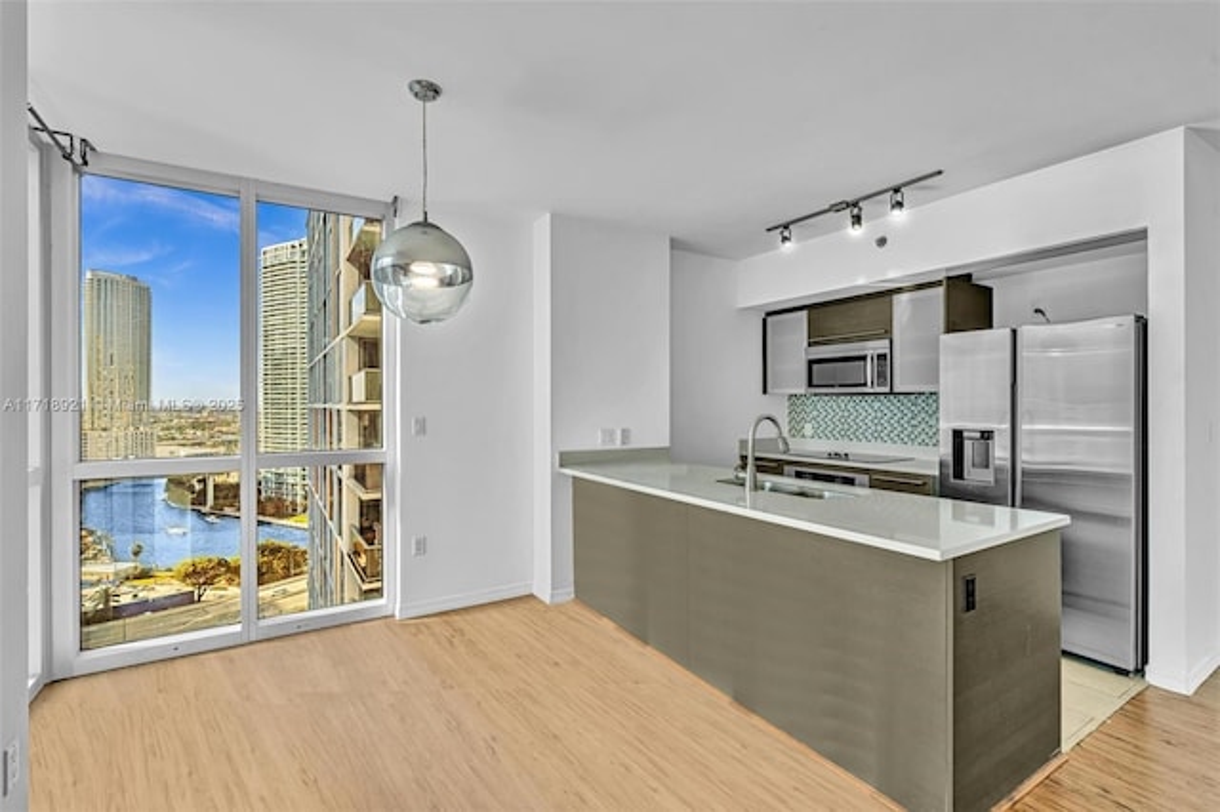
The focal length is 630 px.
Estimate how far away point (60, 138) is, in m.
2.852
